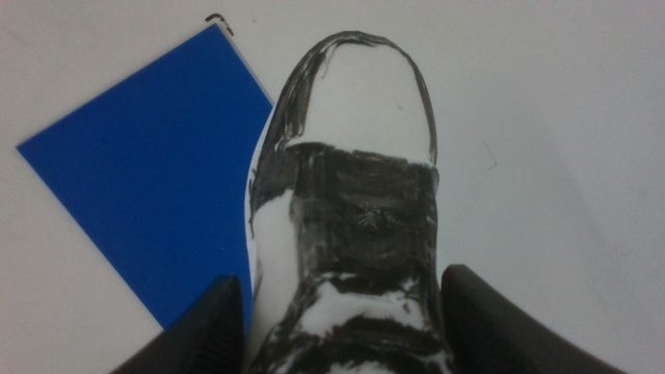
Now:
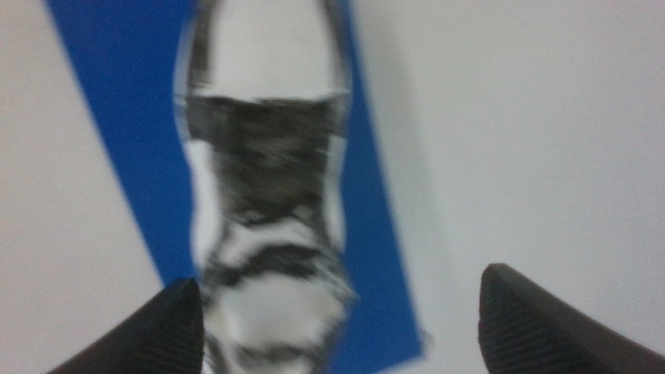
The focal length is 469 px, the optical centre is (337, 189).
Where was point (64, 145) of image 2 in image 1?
[80, 260]
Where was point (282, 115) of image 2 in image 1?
moved
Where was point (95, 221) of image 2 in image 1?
[119, 315]
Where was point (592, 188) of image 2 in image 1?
[518, 167]
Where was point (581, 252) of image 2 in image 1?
[531, 223]
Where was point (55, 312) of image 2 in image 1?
out of view
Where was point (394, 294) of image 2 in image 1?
hidden
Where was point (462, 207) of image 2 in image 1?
hidden
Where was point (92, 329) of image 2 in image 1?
out of view
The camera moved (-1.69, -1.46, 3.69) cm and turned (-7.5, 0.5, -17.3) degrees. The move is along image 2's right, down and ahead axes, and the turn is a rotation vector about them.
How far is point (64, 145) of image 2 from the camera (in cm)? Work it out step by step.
In image 1: (80, 260)
Lens distortion: small
Without the rotation = (80, 260) rotated by (7.5, -0.5, 17.3) degrees = (74, 119)
Parallax in y = 119 - 145 = -26 px
Pixels from centre = 119 - 189 = -70 px
Depth = (focal length × move down - pixels from centre × move ahead) / parallax = (469 × (-1.46) - (-70) × 3.69) / (-26) = (-684.74 - (-258.3)) / (-26) = -426.44 / (-26) = 16.4 cm
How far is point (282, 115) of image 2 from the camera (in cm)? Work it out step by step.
In image 1: it moved, so can't triangulate
Depth ≈ 13.1 cm
